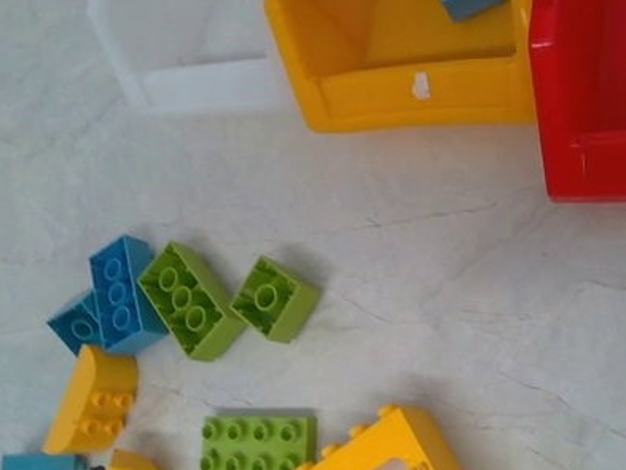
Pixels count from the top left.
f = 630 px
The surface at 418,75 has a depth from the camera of 274 mm.
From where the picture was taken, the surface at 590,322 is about 250 mm away.
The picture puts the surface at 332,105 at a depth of 302 mm.
